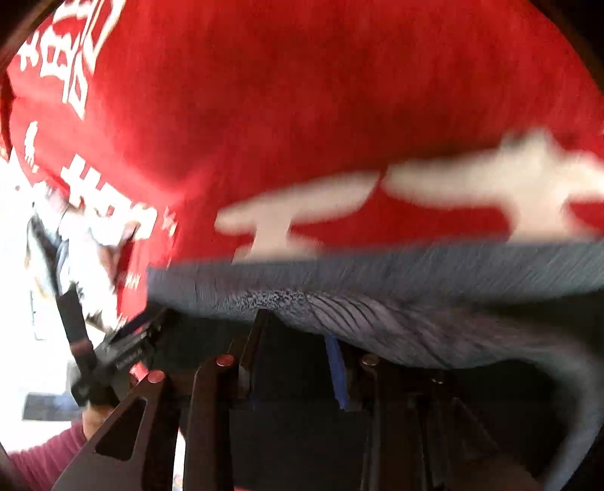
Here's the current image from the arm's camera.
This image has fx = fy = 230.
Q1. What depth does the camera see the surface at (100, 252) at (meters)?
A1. 0.480 meters or so.

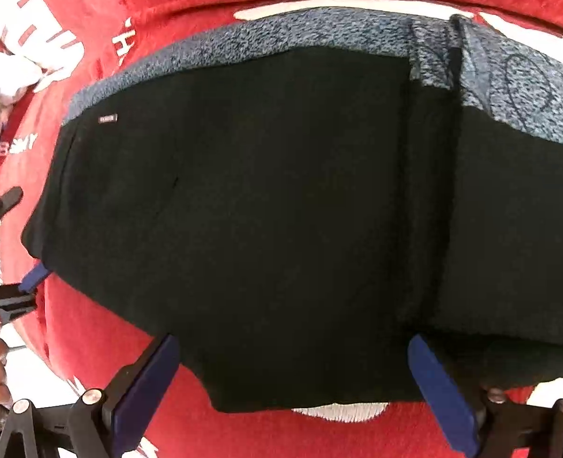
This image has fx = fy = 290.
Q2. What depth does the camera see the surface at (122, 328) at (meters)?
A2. 0.184 meters or so.

